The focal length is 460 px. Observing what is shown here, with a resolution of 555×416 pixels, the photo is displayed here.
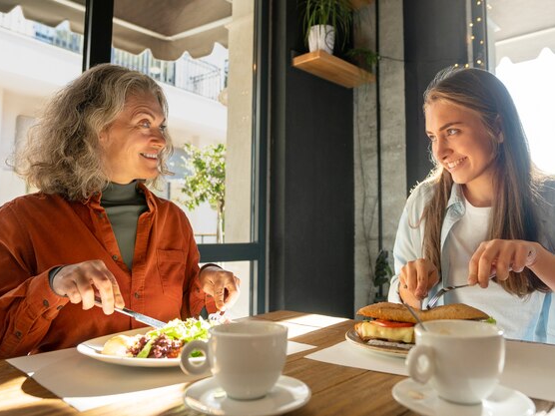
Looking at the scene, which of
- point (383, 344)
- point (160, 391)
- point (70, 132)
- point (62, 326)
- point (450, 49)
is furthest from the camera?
point (450, 49)

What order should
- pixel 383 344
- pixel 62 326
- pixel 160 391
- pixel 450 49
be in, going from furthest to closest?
pixel 450 49 > pixel 62 326 > pixel 383 344 > pixel 160 391

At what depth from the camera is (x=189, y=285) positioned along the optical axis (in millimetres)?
1573

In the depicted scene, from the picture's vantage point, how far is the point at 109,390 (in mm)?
723

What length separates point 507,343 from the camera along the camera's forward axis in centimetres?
99

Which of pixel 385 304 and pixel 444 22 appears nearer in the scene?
pixel 385 304

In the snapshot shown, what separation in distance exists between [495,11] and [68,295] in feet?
10.5

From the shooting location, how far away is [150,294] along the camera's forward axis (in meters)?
1.37

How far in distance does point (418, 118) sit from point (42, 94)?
7.55 feet

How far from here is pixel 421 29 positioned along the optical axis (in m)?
3.17

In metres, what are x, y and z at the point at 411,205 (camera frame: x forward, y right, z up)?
(1.80, 0.53, 0.01)

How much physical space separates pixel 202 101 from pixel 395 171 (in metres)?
1.44

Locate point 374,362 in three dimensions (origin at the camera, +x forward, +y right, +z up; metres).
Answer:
(0.85, 0.18, -0.29)

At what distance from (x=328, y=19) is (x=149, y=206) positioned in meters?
2.26

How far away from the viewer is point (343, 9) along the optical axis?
126 inches

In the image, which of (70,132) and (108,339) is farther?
(70,132)

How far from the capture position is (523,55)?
9.45 ft

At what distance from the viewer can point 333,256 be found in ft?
10.6

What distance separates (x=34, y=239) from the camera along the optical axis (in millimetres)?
1230

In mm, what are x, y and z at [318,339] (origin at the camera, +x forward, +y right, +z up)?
(1085, 99, -314)

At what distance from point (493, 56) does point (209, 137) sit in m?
1.94

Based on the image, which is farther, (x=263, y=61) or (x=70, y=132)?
(x=263, y=61)

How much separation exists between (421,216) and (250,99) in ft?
5.56
